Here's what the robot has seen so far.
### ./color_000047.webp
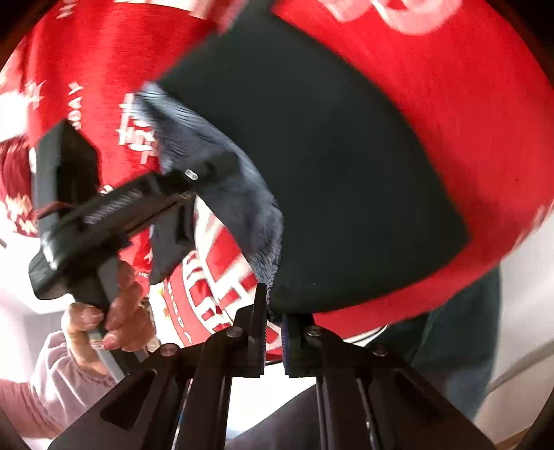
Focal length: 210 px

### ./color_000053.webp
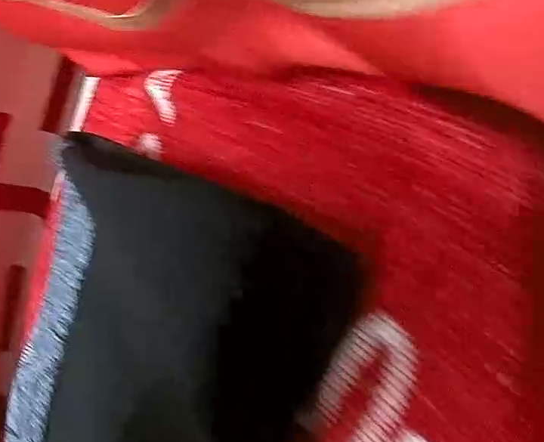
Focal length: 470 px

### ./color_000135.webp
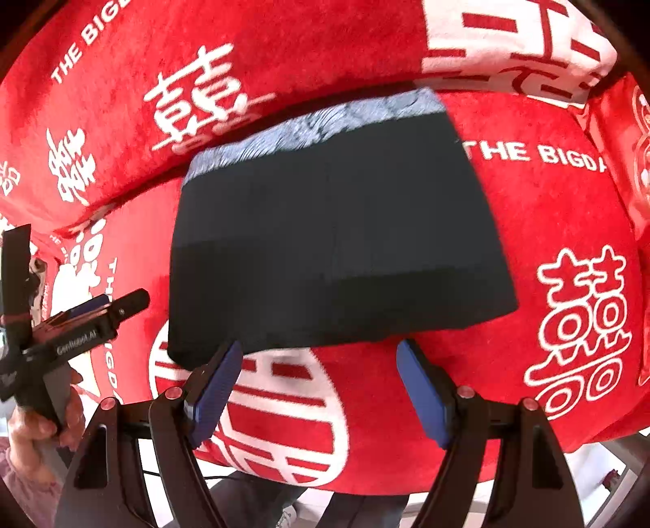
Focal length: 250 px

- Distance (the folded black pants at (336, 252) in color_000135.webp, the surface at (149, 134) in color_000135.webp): 33.9cm
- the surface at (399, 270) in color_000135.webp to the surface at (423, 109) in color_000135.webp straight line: 13.3cm
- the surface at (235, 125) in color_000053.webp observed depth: 15.4cm
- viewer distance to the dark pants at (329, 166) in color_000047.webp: 10.8cm
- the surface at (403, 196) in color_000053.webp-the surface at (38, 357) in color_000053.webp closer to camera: the surface at (403, 196) in color_000053.webp
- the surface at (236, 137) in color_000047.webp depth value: 13.2cm
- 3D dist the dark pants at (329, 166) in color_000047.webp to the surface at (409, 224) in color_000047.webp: 5.2cm
